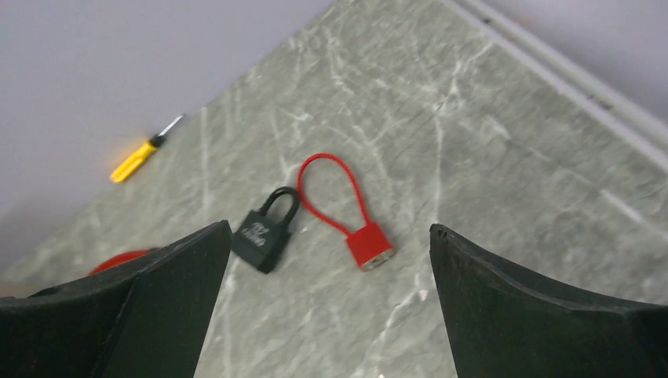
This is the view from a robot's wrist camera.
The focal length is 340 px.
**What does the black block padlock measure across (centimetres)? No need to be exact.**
My estimate is 5 cm.

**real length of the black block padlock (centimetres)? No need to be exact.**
Best guess, 9 cm.

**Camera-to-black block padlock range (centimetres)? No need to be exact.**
I'd estimate 34 cm.

